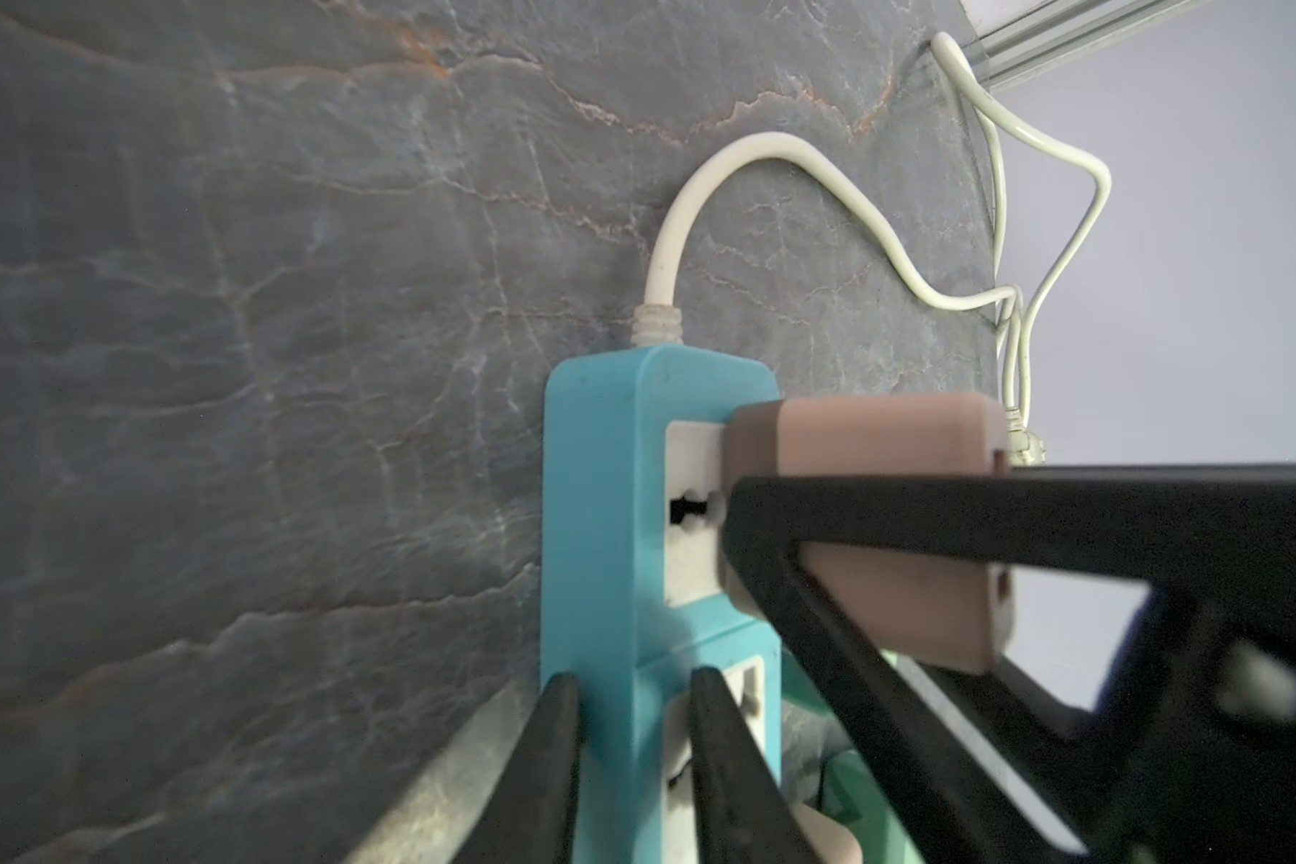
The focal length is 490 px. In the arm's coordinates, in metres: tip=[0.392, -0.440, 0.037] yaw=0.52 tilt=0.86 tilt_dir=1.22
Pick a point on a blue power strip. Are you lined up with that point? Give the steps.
Blue power strip: pixel (631, 646)
Going straight down, the gripper lands at: (619, 705)
Offset right in the image ≈ -0.006 m (as if seen from straight overhead; perspective puts the point's pixel right of the landing spot)
Offset up in the image ≈ 0.014 m
Image right, in the arm's axes = (cos(yaw), sin(yaw)) = (cos(0.52), sin(0.52)) = (0.868, 0.497)
Image up, in the arm's axes = (-sin(yaw), cos(yaw)) = (-0.497, 0.868)
Move = offset right × image right + offset up × image up = -0.006 × (0.868, 0.497) + 0.014 × (-0.497, 0.868) = (-0.012, 0.009) m
New position = tip + move = (0.392, -0.440) + (-0.012, 0.009) = (0.380, -0.431) m
Length of the move = √((-0.012)² + 0.009²) = 0.015 m
Lined up (within 0.02 m)? 0.015 < 0.02, so yes
